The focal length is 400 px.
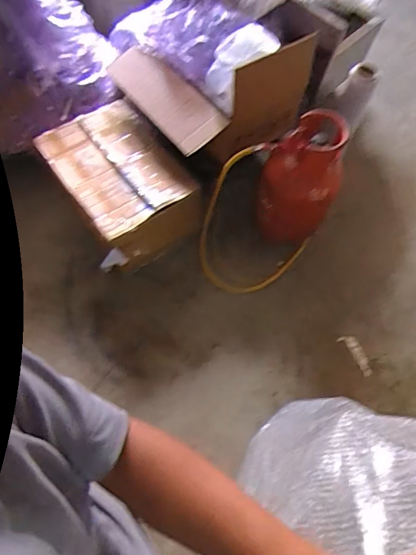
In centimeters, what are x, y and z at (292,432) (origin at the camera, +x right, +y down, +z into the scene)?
(20.3, 37.2, 94.9)

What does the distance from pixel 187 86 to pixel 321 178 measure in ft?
2.11

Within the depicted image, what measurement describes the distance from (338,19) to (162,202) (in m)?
1.26

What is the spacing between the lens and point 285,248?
1690 millimetres

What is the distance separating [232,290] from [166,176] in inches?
20.94

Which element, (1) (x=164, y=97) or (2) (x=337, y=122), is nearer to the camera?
(2) (x=337, y=122)

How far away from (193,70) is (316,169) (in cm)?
62.4

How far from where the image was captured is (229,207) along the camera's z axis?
1.74 meters

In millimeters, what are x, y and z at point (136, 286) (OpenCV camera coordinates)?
(-296, 35, 1641)

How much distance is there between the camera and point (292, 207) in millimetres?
1538

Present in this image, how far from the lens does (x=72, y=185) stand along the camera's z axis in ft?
4.81

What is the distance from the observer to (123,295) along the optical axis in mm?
1621

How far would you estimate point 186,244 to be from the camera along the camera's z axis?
1.73 metres

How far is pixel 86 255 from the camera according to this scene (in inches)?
67.36

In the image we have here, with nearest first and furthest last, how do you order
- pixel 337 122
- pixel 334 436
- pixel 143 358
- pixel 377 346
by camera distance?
pixel 334 436 < pixel 337 122 < pixel 143 358 < pixel 377 346

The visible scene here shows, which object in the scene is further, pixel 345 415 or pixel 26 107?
pixel 26 107

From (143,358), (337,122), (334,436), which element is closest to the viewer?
(334,436)

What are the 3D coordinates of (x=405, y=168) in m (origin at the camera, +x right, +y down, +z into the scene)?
(0.934, -0.515, 1.873)

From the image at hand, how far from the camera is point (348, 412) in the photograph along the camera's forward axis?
750 mm

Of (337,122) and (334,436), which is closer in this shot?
(334,436)

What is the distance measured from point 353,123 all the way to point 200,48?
777mm

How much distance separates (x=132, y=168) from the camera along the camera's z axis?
153.9cm

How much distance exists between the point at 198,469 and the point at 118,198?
1.22 meters
